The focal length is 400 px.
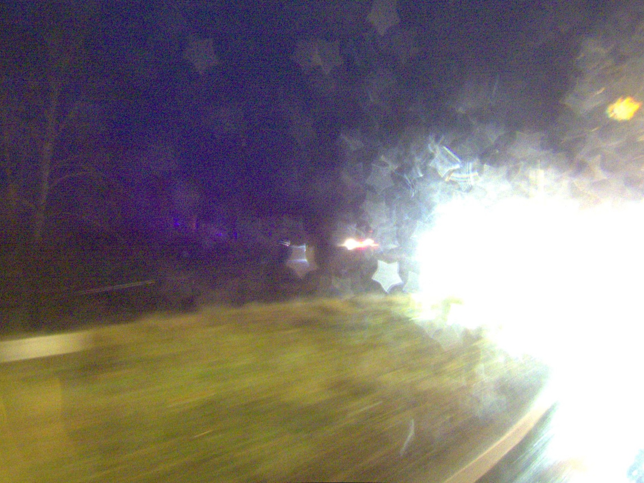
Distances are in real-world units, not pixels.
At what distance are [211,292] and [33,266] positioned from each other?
57.2 ft

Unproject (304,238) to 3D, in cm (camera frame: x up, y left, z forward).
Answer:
(47, 242, 5816)

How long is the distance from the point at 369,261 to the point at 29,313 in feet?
77.2

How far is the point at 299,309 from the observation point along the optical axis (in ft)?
85.2

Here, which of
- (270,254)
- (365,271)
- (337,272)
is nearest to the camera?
(365,271)

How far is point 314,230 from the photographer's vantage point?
59.2m

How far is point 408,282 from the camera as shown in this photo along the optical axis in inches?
879

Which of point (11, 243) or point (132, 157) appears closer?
point (11, 243)

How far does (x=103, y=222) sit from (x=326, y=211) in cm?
4054

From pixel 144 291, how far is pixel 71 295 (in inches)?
854

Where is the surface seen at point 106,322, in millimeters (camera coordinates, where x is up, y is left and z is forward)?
(-4519, 12402, 23823)

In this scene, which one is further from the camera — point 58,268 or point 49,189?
point 49,189

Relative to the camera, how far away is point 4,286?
51.4 feet

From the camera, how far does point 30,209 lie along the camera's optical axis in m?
20.4

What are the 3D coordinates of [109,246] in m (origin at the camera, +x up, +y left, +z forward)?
(-0.32, 13.22, 25.63)

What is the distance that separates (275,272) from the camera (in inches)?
1441

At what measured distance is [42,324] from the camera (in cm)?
1713

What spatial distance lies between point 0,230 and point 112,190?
374 inches

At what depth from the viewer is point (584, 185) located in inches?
2445

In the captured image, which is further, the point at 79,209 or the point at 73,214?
the point at 73,214

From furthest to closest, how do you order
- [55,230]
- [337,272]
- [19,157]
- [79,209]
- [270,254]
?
[270,254] → [337,272] → [19,157] → [79,209] → [55,230]

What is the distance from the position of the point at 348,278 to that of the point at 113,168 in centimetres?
1750

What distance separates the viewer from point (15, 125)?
22.8 meters
